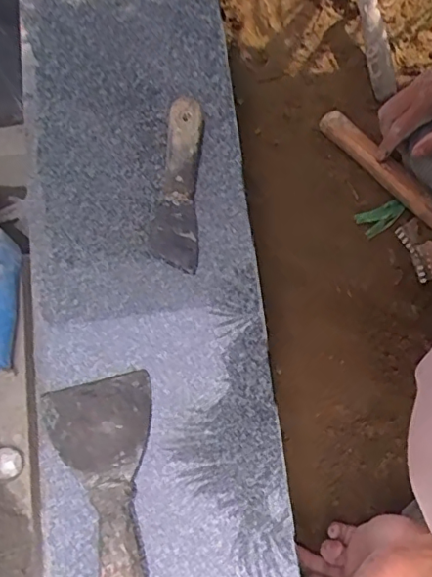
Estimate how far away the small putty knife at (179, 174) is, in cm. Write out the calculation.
Edges: (182, 95), (175, 268)
Real span across the line of sight ≈ 16.7 cm
Span in the image = √((182 − 175)² + (268 − 95)²) = 173 px
Focal length ≈ 550 px
Depth = focal length × real span / span in the image = 550 × 16.7 / 173 = 53.1 cm
